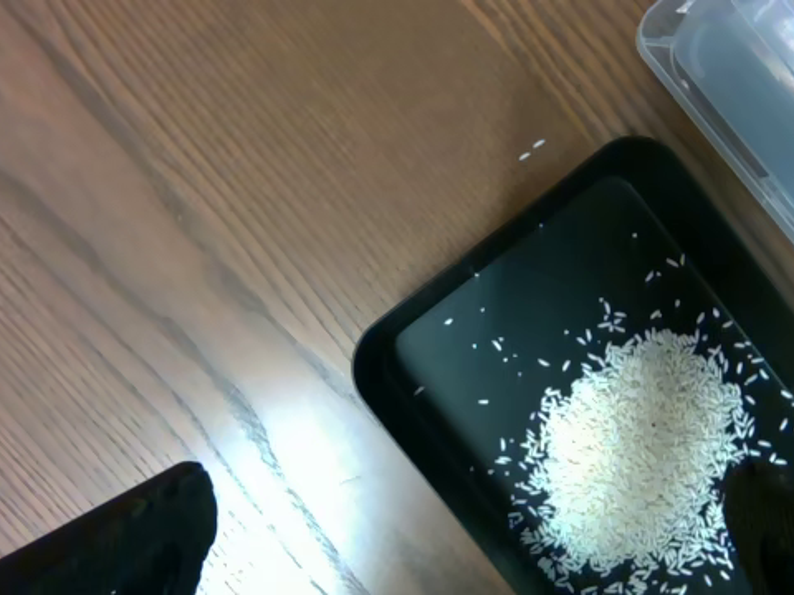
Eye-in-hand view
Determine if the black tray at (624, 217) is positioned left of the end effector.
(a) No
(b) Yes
a
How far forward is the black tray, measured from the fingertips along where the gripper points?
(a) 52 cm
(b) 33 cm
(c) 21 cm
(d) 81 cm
c
